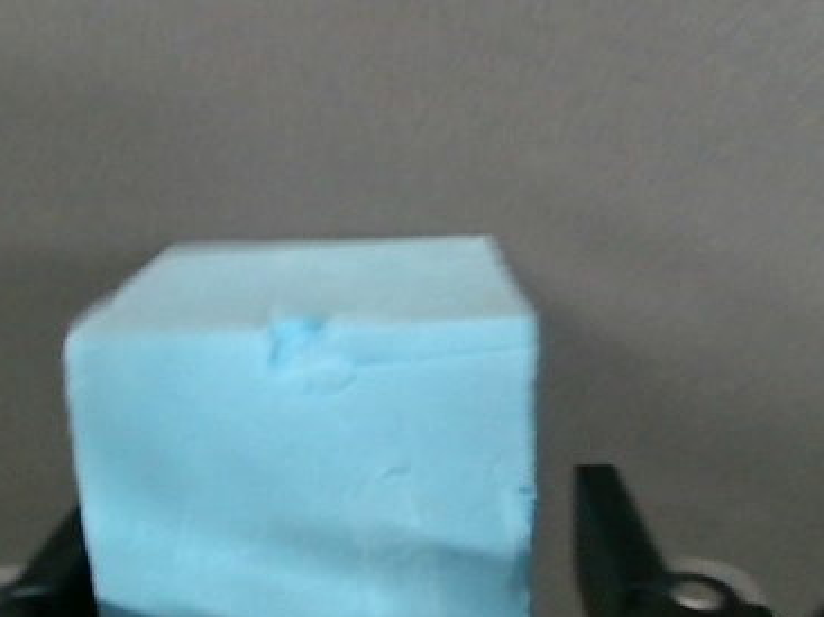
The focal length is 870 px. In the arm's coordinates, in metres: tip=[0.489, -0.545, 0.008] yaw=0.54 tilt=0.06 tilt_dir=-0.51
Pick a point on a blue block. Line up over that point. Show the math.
Blue block: pixel (304, 479)
Where the gripper would land: (363, 535)
Offset right in the picture ≈ -0.007 m
Offset up in the picture ≈ 0.032 m
Picture right, in the arm's axes = (cos(yaw), sin(yaw)) = (cos(0.54), sin(0.54)) = (0.858, 0.514)
Picture up, in the arm's axes = (-sin(yaw), cos(yaw)) = (-0.514, 0.858)
Move = offset right * picture right + offset up * picture up = -0.007 * (0.858, 0.514) + 0.032 * (-0.514, 0.858) = (-0.022, 0.024) m
Target = tip + move = (0.489, -0.545) + (-0.022, 0.024) = (0.467, -0.521) m
Distance to move = sqrt((-0.022)^2 + 0.024^2) = 0.033 m
Lined up before the move (within 0.02 m)? 0.033 >= 0.02, so no
